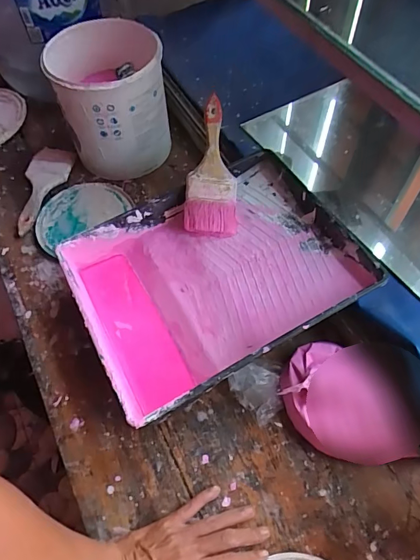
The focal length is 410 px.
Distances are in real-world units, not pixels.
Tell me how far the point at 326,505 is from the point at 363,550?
54 mm

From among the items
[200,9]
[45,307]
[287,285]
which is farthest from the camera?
[200,9]

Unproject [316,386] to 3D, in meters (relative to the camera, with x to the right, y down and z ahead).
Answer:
(0.131, 0.131, 0.505)

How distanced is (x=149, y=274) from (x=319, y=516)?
373 mm

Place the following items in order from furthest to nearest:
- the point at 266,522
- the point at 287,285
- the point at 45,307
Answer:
the point at 45,307, the point at 287,285, the point at 266,522

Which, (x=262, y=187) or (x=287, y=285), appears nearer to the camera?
(x=287, y=285)

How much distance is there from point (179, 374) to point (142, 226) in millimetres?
227

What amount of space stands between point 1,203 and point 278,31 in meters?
0.633

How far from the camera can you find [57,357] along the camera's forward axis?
0.563m

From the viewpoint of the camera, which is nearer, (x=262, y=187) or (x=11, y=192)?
(x=262, y=187)

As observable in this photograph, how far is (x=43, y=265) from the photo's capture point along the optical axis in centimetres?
64.2

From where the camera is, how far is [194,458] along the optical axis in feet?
1.608

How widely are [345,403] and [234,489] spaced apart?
16.5 centimetres

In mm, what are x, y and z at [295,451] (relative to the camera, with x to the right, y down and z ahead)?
(102, 206, 493)

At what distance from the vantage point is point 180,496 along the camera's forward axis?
1.538ft

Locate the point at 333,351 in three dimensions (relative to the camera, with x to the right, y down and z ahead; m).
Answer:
(0.159, 0.092, 0.528)

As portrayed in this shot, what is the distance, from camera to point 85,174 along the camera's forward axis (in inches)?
28.88

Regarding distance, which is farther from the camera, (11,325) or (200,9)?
(11,325)

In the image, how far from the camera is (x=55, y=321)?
0.595m

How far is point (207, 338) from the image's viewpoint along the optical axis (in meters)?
0.526

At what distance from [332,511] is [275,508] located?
63mm

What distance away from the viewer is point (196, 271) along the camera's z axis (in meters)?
0.579

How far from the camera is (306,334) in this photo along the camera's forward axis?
0.548 metres
